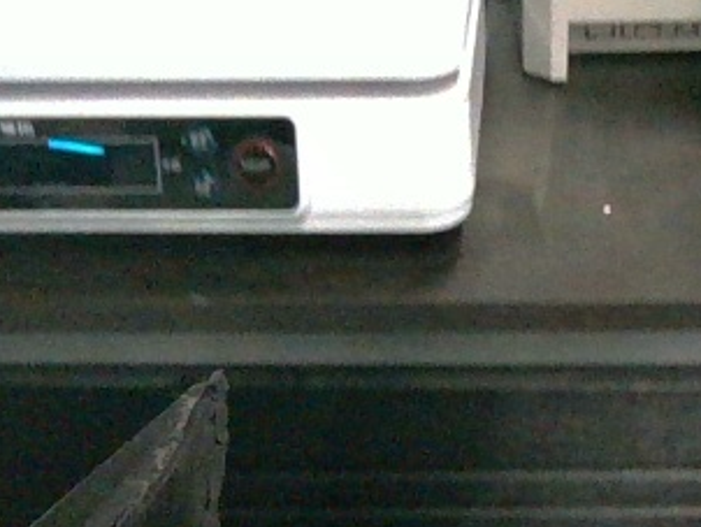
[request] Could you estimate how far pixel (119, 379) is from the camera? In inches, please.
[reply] 15.2 in
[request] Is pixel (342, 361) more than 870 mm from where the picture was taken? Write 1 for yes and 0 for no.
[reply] 0
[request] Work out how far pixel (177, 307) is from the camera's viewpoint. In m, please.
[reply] 0.370 m
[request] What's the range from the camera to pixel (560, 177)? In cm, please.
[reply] 42.4 cm
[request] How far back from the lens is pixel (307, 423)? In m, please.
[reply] 0.386 m
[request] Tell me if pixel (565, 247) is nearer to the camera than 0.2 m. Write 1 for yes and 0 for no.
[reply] 0
